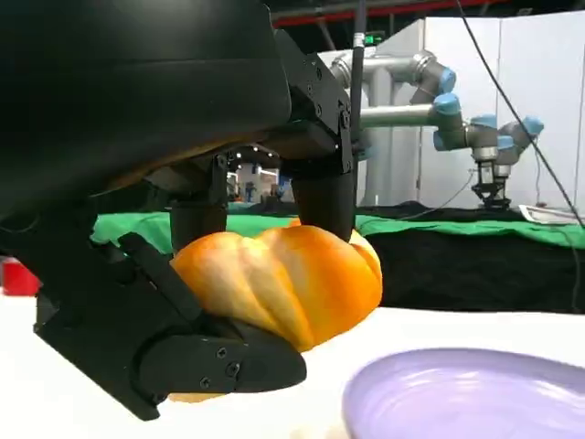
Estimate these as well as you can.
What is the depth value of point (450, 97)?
The camera sees point (450, 97) at a depth of 1102 mm.
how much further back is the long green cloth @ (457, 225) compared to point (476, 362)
The distance from the camera to the long green cloth @ (457, 225) minus the distance to point (476, 362) comes out to 509 mm.
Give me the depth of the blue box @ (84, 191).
The camera can't see the blue box from here.
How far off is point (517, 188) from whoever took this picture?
In camera coordinates, point (517, 188) has a depth of 1760 mm.
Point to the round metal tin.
I can't answer that: there isn't a round metal tin in the photo.
